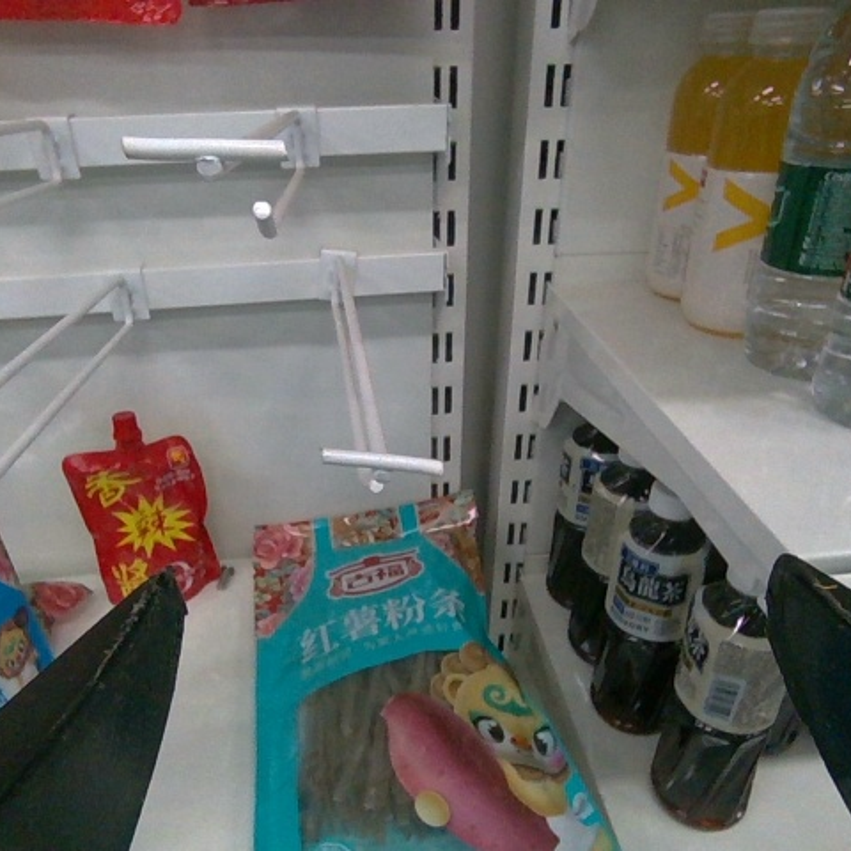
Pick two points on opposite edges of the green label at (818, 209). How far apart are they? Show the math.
True size ≈ 5.3 cm
Edge pixels: (805, 273), (827, 169)
Apparent size = √((827 - 805)² + (273 - 169)²) = 106 px
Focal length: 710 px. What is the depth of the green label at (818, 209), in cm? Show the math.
Depth = focal length · true size / apparent size = 710 · 5.3 / 106 = 35.5 cm
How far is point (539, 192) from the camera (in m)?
0.529
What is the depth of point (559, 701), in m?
0.590
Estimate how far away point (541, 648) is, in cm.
63.8
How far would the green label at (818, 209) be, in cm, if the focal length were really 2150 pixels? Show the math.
Depth = focal length · true size / apparent size = 2150 · 5.3 / 106 = 107.5 cm
